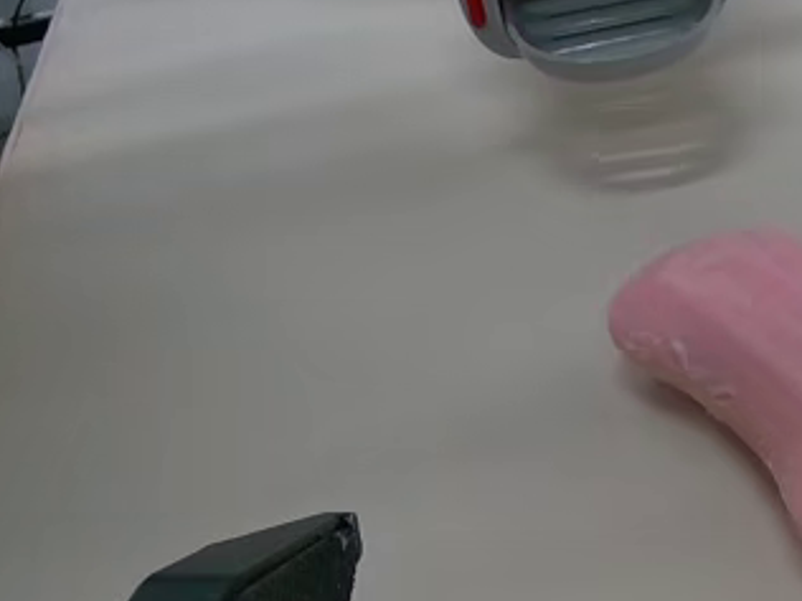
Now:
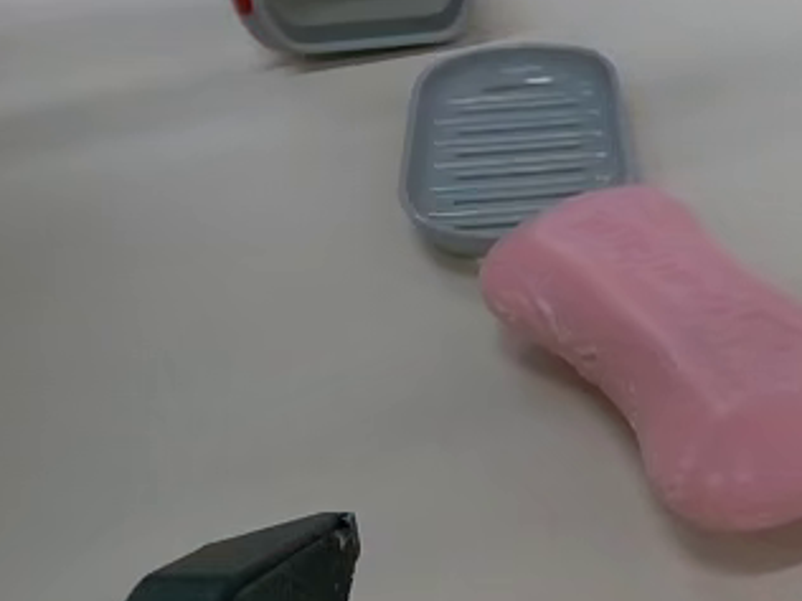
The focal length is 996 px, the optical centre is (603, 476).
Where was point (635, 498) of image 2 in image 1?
[769, 537]
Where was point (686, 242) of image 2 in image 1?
out of view
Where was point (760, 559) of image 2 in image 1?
out of view
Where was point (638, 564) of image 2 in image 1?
out of view
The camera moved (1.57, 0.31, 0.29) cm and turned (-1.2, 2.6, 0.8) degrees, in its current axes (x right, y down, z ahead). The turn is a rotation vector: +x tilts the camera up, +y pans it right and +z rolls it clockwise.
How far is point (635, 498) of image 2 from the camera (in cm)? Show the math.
Match in image 1: (769, 537)
Lens distortion: small
With the camera's turn undone = (769, 537) rotated by (1.2, -2.6, -0.8) degrees = (723, 514)
Parallax in x = 723 − 635 = 88 px
Pixels from centre = 723 − 603 = 120 px
Depth = (focal length × move right − pixels from centre × move ahead) / parallax = (996 × 1.57 − 120 × 0.29) / 88 = (1563.72 − 34.8) / 88 = 1528.92 / 88 = 17.4 cm
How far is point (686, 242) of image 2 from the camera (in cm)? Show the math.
Match in image 1: out of view, so can't triangulate
Depth by eye ≈ 19.0 cm
